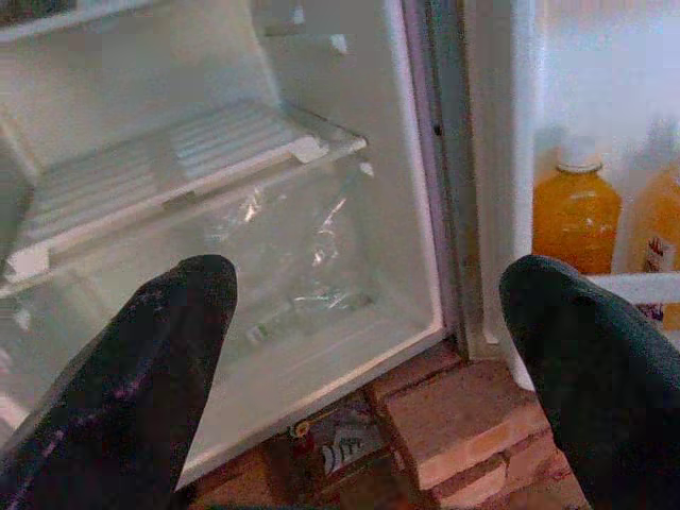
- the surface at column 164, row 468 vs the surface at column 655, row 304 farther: the surface at column 655, row 304
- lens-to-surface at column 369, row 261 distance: 21.8 inches
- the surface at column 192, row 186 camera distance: 15.9 inches
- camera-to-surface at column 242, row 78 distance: 24.0 inches
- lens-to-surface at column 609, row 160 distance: 12.8 inches
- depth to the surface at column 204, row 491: 18.8 inches
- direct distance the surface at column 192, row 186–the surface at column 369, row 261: 9.4 inches
